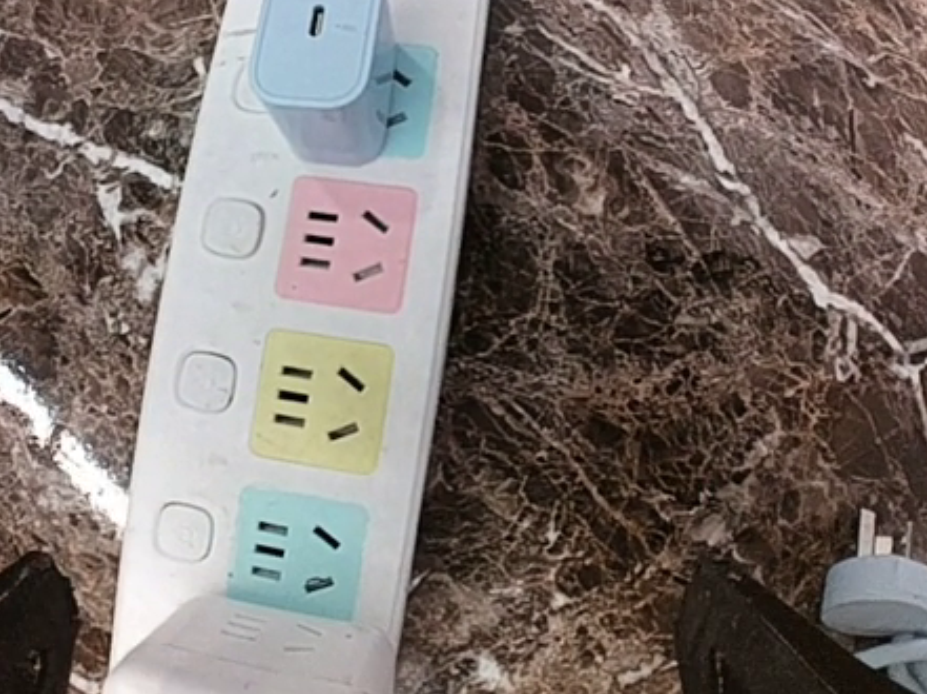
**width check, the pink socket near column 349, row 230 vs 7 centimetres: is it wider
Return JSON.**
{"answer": false}

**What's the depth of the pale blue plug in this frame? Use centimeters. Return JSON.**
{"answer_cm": 16}

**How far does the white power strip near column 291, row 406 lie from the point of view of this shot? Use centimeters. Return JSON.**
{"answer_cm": 18}

